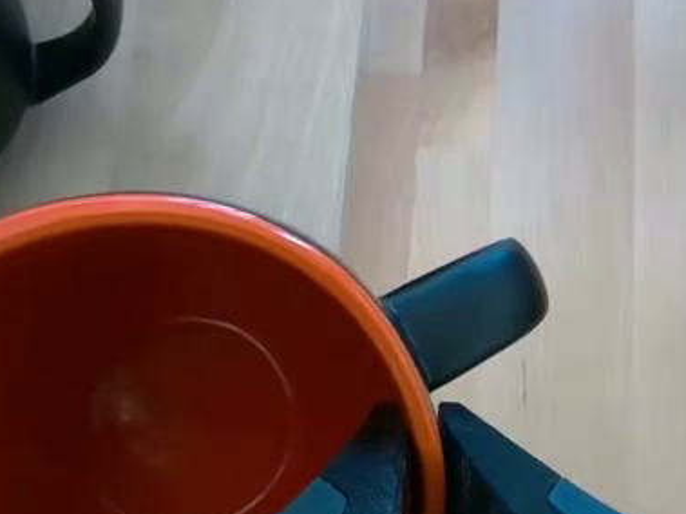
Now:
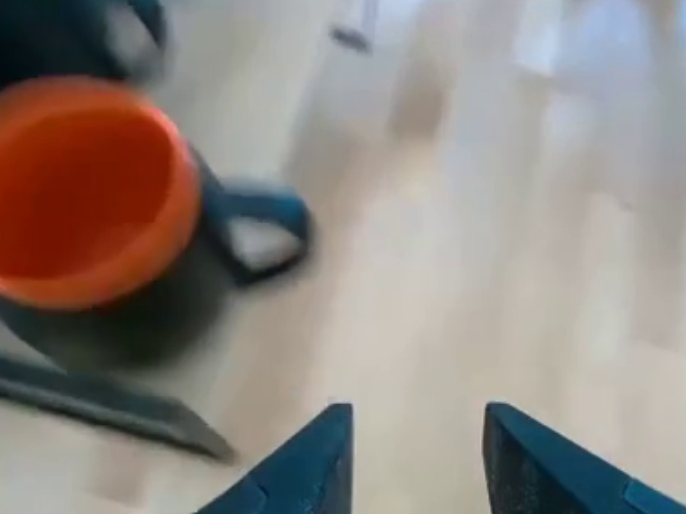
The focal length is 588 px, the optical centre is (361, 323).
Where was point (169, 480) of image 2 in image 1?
out of view
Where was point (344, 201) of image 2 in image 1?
[388, 166]
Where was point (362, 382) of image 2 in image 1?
hidden
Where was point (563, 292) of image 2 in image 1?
out of view
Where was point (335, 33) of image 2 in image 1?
out of view
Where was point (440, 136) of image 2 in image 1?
[499, 49]
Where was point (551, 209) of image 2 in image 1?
[661, 131]
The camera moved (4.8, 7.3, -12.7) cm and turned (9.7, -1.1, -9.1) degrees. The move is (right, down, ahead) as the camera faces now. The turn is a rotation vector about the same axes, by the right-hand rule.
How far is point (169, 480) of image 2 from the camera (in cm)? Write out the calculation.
In image 1: out of view, so can't triangulate
Depth by eye ≈ 41.1 cm
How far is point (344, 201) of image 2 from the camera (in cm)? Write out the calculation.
In image 1: (388, 166)
Lens distortion: small
Corrected for the turn = (388, 166) rotated by (-9.7, 1.1, 9.1) degrees = (414, 275)
Disparity in y = 275 − 201 = 74 px
Pixels from centre = 275 − 323 = -48 px
Depth = (focal length × move down − pixels from centre × move ahead) / disparity = (588 × 7.3 − (-48) × (-12.7)) / 74 = (4292.4 − 609.6) / 74 = 3682.8 / 74 = 49.8 cm
